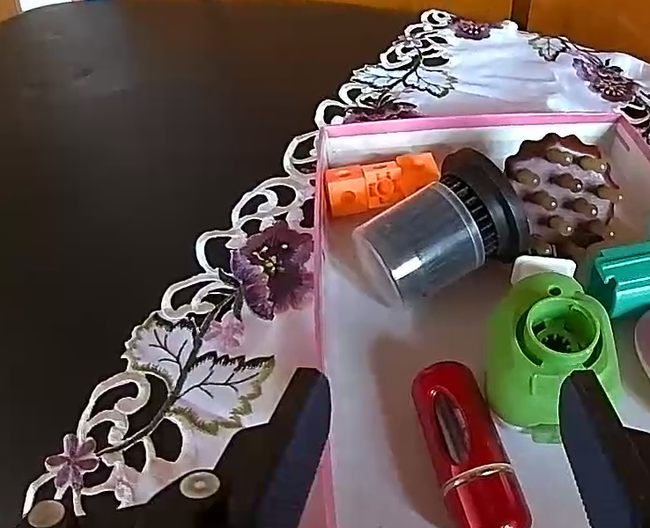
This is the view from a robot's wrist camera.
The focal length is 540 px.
Q1. Distance of the orange block at pixel 381,183 relative to the grey jar at pixel 430,236? Tell me briefly.
A1. Best guess: 64 millimeters.

Q2. What's nearer the camera in this picture, the green punch at pixel 549,350 or the orange block at pixel 381,183? Answer in a sentence.
A2. The green punch is nearer.

Q3. What's the as-the-crow-flies distance from point 138,239 to the brown studded disc at pixel 566,187? Tell me briefly.
A3. Roughly 230 millimeters.

Q4. Is it the red tube at pixel 469,456 or the dark round table at pixel 7,187 that's closer to the camera? Answer in a sentence.
A4. The red tube is the nearer one.

